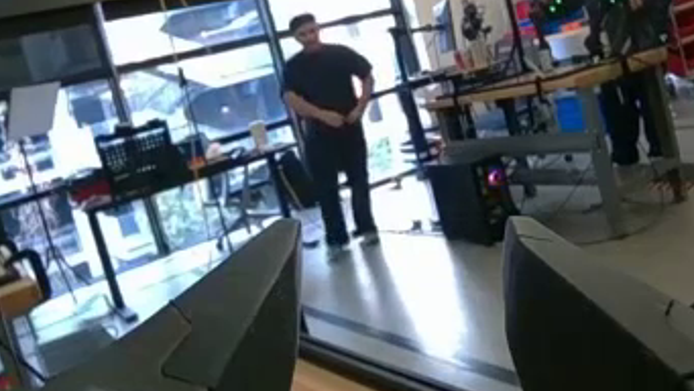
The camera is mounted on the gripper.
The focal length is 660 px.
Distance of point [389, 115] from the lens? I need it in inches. 199.3 inches.
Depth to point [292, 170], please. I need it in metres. 4.846 metres.
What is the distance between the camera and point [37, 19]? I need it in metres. 4.426 metres.
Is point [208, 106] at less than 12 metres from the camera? Yep.
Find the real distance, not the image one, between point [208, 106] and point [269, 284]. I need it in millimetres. 4994 millimetres.
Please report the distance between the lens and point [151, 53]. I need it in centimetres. 475.0 centimetres.
